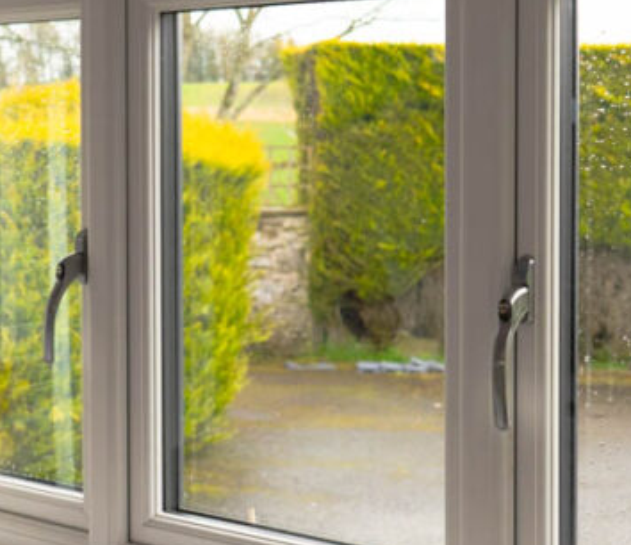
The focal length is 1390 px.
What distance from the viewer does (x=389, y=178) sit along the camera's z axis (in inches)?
67.9

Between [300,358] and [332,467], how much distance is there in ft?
0.48

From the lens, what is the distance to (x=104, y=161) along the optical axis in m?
1.96

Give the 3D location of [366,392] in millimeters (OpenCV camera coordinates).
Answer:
(65, 152, 1781)

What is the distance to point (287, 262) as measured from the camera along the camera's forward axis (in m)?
1.85

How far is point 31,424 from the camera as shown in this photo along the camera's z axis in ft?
7.11

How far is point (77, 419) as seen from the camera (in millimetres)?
2103

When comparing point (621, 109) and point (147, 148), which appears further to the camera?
point (147, 148)

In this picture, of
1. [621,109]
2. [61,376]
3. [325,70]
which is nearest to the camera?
[621,109]

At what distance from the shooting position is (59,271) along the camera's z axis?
2.01 metres

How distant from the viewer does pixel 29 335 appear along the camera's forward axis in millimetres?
2150

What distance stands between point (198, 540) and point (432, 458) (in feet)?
1.29

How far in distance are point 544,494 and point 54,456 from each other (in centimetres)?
86

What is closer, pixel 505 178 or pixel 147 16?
pixel 505 178

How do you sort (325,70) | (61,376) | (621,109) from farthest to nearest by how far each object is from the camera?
(61,376), (325,70), (621,109)

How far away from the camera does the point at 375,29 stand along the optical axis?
1.72m

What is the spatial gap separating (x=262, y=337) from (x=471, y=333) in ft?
1.23

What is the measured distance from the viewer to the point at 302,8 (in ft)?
5.85

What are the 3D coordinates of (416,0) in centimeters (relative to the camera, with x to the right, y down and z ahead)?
(12, -33, 167)

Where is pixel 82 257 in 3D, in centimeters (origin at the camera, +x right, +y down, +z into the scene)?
(-33, -2, 201)

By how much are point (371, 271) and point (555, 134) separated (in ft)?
1.07

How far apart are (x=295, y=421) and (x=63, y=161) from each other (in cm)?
55

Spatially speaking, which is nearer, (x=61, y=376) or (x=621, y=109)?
(x=621, y=109)
